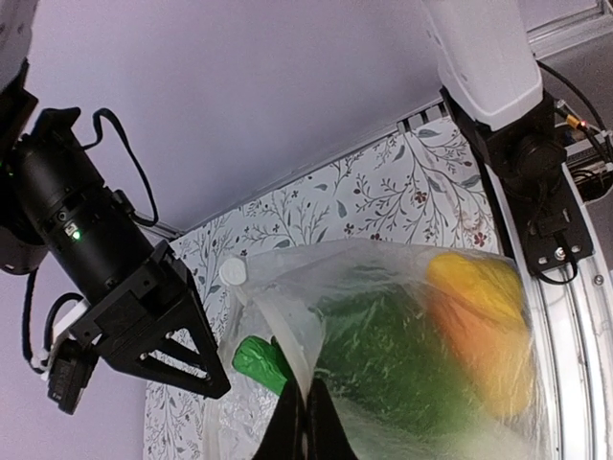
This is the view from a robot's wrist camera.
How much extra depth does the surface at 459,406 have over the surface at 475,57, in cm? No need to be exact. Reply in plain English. How much farther the surface at 459,406 is than the surface at 475,57 from the camera: 8 cm.
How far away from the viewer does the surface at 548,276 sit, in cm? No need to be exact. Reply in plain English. The surface at 548,276 has a depth from the camera of 24 cm.
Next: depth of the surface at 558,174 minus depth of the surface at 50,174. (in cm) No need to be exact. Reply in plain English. The camera's distance to the surface at 558,174 is greater than its distance to the surface at 50,174 by 9 cm.
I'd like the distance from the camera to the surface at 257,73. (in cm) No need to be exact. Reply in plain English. The distance from the camera to the surface at 257,73 is 43 cm.
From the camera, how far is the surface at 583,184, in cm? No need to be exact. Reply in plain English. The camera sees the surface at 583,184 at a depth of 24 cm.
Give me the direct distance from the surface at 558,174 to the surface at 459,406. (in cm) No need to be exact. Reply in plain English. Taking depth into account, the surface at 558,174 and the surface at 459,406 are 22 cm apart.
